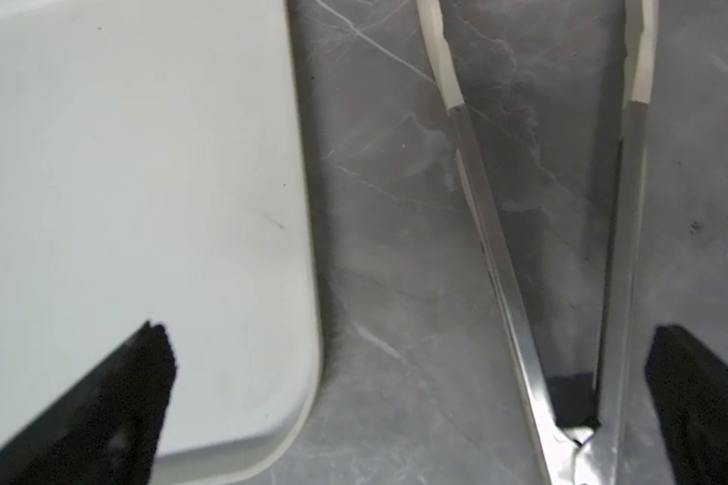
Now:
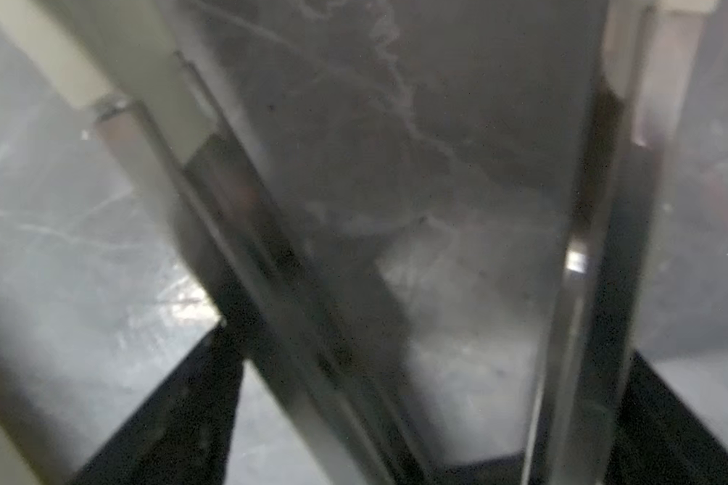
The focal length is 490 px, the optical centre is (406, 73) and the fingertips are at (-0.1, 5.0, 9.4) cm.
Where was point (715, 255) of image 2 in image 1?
[680, 250]
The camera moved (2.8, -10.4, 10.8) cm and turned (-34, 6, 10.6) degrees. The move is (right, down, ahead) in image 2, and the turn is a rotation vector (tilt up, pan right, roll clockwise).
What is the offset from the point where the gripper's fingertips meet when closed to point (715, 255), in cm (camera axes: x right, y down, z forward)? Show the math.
Match in image 1: (680, 250)
Lens distortion: small
Without the rotation = (680, 250) rotated by (34, -6, -10.6) degrees = (614, -97)
Parallax in y = -97 − 255 = -352 px
Pixels from centre = -97 − 73 = -170 px
Depth = (focal length × move down − pixels from centre × move ahead) ÷ parallax = (490 × (-10.4) − (-170) × 10.8) ÷ (-352) = (-5096 − (-1836)) ÷ (-352) = -3260 ÷ (-352) = 9.3 cm
Right of the camera ≈ 5.8 cm
Down from the camera ≈ 3.2 cm
Offset = (right, down, depth) − fingertips = (5.8, 3.2, 9.3) − (-0.1, 5.0, 9.4) = (5.9, -1.8, -0.1) cm
Is that point where the fingertips would close? no
